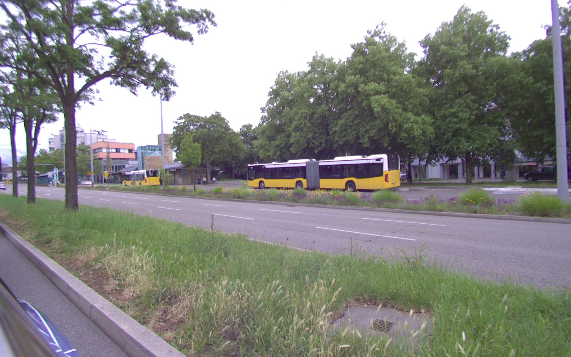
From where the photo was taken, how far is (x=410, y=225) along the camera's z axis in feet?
31.1

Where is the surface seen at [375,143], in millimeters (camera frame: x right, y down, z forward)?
(9081, -3170, 28592)

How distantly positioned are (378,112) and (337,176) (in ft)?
21.0

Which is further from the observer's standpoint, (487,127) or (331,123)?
(331,123)

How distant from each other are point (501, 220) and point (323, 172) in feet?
60.1

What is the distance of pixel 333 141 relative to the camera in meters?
31.7

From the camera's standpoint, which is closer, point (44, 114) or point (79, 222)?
point (79, 222)

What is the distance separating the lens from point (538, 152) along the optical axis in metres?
31.9

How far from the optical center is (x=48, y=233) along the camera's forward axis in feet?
24.2

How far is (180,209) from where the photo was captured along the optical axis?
15841 millimetres

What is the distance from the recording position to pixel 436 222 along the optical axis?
33.8ft

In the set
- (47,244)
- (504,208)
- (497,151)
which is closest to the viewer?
(47,244)

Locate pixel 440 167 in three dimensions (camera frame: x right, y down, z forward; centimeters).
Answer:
(2882, -174, 5368)

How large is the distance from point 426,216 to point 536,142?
24907mm

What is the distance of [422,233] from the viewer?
26.8 feet

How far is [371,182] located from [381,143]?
17.0ft

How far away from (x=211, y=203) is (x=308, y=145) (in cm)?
1675

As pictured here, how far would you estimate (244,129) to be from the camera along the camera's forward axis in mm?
77172

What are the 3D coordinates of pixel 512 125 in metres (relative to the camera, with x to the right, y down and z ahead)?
(24.13, -5.20, 30.90)

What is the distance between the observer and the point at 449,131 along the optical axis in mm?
25773

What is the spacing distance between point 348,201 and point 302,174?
52.1 ft

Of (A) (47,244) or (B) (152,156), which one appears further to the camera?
(B) (152,156)

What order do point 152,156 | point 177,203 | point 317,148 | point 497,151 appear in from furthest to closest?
point 152,156 → point 317,148 → point 497,151 → point 177,203
